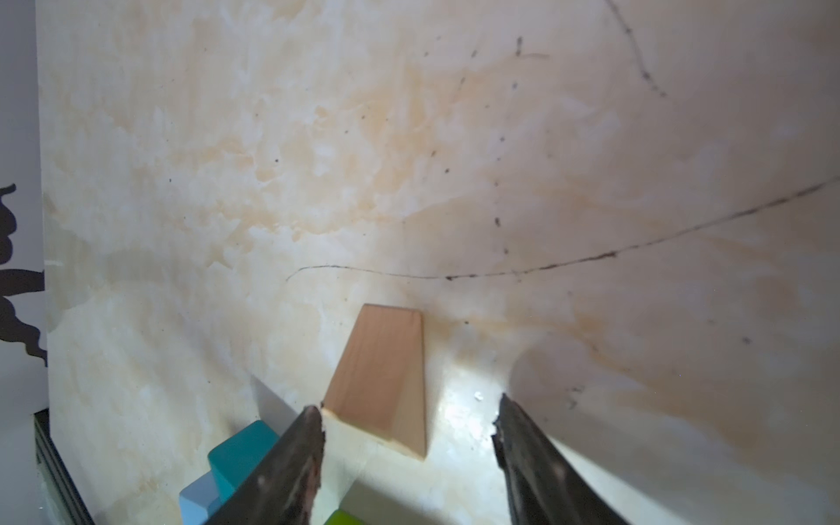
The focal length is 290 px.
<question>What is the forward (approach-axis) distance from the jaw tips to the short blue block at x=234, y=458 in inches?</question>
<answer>1.0 inches.</answer>
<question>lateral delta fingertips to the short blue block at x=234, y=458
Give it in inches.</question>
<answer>3.4 inches left.</answer>
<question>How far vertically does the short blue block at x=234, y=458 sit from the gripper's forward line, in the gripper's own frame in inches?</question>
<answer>2.4 inches down.</answer>
